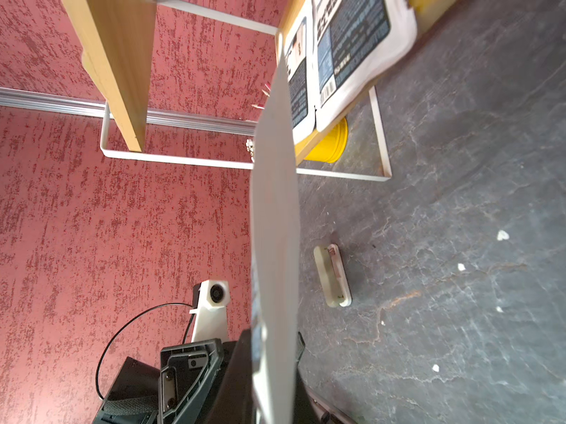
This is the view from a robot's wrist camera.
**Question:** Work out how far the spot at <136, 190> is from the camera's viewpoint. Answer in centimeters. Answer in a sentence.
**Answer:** The depth of the spot at <136, 190> is 65.7 cm.

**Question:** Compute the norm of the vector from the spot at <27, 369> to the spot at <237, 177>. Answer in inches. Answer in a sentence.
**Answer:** From the spot at <27, 369> to the spot at <237, 177> it is 26.6 in.

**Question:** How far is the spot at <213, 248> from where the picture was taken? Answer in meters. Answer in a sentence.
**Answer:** The range from the camera to the spot at <213, 248> is 0.698 m.

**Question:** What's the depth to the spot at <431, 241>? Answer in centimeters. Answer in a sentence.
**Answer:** Measured from the camera, the spot at <431, 241> is 30.3 cm away.

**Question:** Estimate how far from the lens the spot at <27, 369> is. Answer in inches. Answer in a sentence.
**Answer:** The spot at <27, 369> sits 18.8 in from the camera.

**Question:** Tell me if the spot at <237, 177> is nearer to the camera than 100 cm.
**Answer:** Yes

